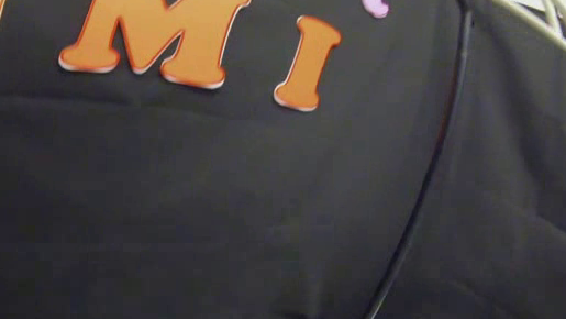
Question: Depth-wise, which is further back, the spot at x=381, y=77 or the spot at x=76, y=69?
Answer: The spot at x=381, y=77 sits farther back.

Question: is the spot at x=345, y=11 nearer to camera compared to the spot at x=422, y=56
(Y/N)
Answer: Y.

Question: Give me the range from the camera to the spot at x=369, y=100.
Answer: About 110.8 cm.

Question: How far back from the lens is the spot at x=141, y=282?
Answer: Approximately 80.5 cm.

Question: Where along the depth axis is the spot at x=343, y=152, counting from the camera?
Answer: Somewhere near 109.4 cm.

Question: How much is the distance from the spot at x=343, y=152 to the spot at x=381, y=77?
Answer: approx 32.5 cm

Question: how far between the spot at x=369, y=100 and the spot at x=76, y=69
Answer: Looks like 83.8 cm.

